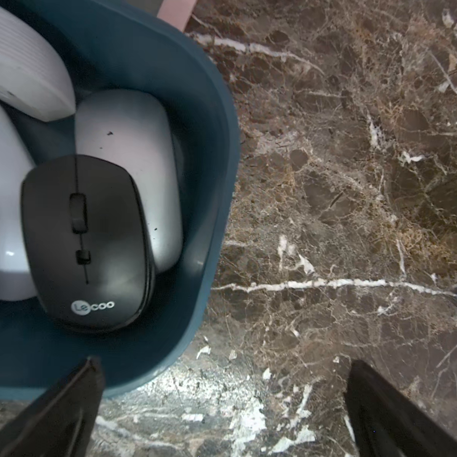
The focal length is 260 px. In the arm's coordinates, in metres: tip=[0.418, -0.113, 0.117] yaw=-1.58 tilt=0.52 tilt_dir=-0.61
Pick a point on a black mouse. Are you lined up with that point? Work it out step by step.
Black mouse: pixel (86, 246)
Going straight down, the gripper lands at: (201, 333)
Error right in the image ≈ -0.052 m
Error up in the image ≈ 0.041 m
Image right, in the arm's axes = (cos(yaw), sin(yaw)) = (cos(-1.58), sin(-1.58)) = (-0.009, -1.000)
Image up, in the arm's axes = (-sin(yaw), cos(yaw)) = (1.000, -0.009)
Move = error right × image right + error up × image up = -0.052 × (-0.009, -1.000) + 0.041 × (1.000, -0.009) = (0.041, 0.052) m
Goal = tip + move = (0.418, -0.113) + (0.041, 0.052) = (0.459, -0.061) m
Distance to move = √(0.041² + 0.052²) = 0.066 m
Lined up (within 0.02 m)? 0.066 ≥ 0.02, so no
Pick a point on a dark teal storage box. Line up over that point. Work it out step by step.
Dark teal storage box: pixel (220, 158)
Going straight down, the gripper lands at: (201, 333)
Error right in the image ≈ 0.015 m
Error up in the image ≈ 0.084 m
Image right, in the arm's axes = (cos(yaw), sin(yaw)) = (cos(-1.58), sin(-1.58)) = (-0.009, -1.000)
Image up, in the arm's axes = (-sin(yaw), cos(yaw)) = (1.000, -0.009)
Move = error right × image right + error up × image up = 0.015 × (-0.009, -1.000) + 0.084 × (1.000, -0.009) = (0.084, -0.016) m
Goal = tip + move = (0.418, -0.113) + (0.084, -0.016) = (0.502, -0.129) m
Distance to move = √(0.084² + (-0.016)²) = 0.086 m
Lined up before moving (within 0.02 m)? 0.086 ≥ 0.02, so no
